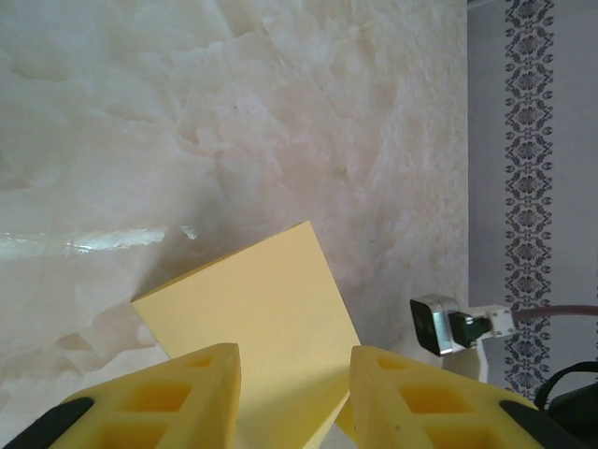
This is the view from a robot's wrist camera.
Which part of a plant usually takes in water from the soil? the roots
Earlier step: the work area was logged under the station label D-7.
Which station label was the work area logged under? D-7
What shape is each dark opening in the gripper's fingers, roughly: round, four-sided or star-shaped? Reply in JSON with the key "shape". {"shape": "four-sided"}
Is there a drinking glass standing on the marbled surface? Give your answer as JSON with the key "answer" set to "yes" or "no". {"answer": "no"}
What's the distance from my viewpoint to the flat paper located at (252, 299)? (Unit: centimeters) Digits only. 17.0
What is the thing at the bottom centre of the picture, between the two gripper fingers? a yellow sheet of paper
